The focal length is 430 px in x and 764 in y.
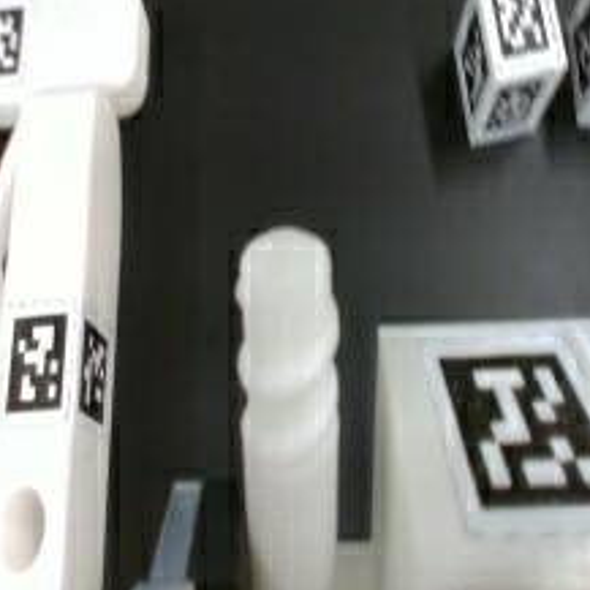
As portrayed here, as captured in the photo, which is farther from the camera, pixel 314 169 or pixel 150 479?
pixel 314 169

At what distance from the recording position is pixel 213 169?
0.663 ft

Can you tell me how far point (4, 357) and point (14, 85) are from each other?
0.071 metres

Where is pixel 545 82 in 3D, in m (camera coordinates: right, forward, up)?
(0.104, 0.178, 0.050)

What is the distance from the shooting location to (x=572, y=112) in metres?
0.203

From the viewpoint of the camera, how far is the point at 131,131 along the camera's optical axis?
207 mm

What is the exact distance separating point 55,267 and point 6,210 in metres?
0.037

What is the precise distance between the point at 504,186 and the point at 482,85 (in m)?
0.030

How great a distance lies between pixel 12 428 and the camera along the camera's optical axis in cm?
15.3

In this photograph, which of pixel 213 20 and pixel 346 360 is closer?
pixel 346 360

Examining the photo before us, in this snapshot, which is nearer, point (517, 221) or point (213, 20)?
point (517, 221)

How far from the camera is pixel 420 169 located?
199 millimetres

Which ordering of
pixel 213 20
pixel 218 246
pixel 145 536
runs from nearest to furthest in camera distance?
pixel 145 536 → pixel 218 246 → pixel 213 20

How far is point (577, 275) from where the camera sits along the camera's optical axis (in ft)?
0.617

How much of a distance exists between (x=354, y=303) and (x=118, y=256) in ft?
0.348

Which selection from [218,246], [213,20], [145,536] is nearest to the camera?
[145,536]

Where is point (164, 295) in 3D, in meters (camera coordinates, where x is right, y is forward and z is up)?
(-0.058, 0.192, 0.000)

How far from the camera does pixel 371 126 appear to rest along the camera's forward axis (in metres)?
0.204

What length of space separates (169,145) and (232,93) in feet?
0.108

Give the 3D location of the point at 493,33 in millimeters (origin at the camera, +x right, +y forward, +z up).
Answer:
(82, 176, 60)

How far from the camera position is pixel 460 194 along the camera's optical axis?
0.645 feet

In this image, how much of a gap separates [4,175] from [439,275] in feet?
0.607

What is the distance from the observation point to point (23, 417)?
15.3 centimetres
